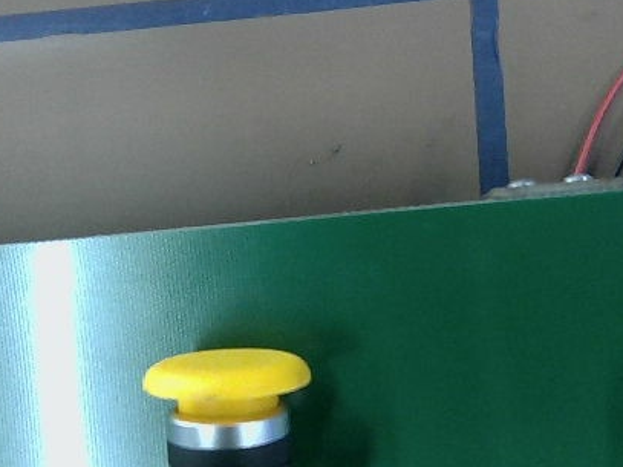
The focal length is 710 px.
Query: Depth of the yellow-capped button at (230, 385) from the viewer in centimeters? Round it.
Result: 17 centimeters
Query: So how long's the yellow-capped button at (230, 385) in centimeters? Round it.
Result: 4 centimeters
